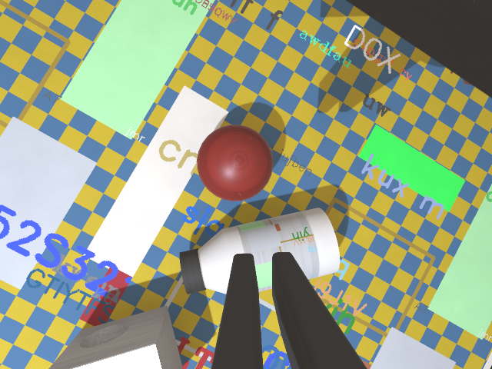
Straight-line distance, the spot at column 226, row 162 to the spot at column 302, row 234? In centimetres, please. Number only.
7.2
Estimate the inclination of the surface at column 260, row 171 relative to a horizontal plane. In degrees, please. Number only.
39
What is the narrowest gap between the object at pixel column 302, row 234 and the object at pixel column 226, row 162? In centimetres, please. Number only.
1.8
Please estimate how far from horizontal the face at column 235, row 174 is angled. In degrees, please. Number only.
21
